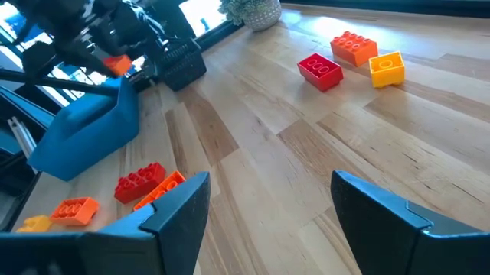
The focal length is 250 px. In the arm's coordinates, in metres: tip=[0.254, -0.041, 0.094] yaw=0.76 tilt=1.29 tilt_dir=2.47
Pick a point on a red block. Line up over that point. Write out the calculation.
Red block: pixel (136, 184)
Where the gripper would land: below the picture
Gap right in the picture ≈ -0.209 m
Gap up in the picture ≈ 0.136 m
Picture right, in the arm's axes = (cos(yaw), sin(yaw)) = (cos(0.76), sin(0.76)) = (0.725, 0.689)
Picture up, in the arm's axes = (-sin(yaw), cos(yaw)) = (-0.689, 0.725)
Move = gap right × picture right + gap up × picture up = -0.209 × (0.725, 0.689) + 0.136 × (-0.689, 0.725) = (-0.245, -0.045) m
New position = tip + move = (0.254, -0.041) + (-0.245, -0.045) = (0.009, -0.086) m
Distance to move = √((-0.245)² + (-0.045)²) = 0.249 m
Lined up before moving (within 0.02 m)? 0.249 ≥ 0.02, so no
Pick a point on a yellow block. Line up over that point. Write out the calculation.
Yellow block: pixel (387, 66)
Where the gripper would land: below the picture
Gap right in the picture ≈ 0.117 m
Gap up in the picture ≈ 0.188 m
Picture right, in the arm's axes = (cos(yaw), sin(yaw)) = (cos(0.76), sin(0.76)) = (0.725, 0.689)
Picture up, in the arm's axes = (-sin(yaw), cos(yaw)) = (-0.689, 0.725)
Move = gap right × picture right + gap up × picture up = 0.117 × (0.725, 0.689) + 0.188 × (-0.689, 0.725) = (-0.045, 0.217) m
New position = tip + move = (0.254, -0.041) + (-0.045, 0.217) = (0.209, 0.176) m
Distance to move = √((-0.045)² + 0.217²) = 0.222 m
Lined up before moving (within 0.02 m)? 0.222 ≥ 0.02, so no
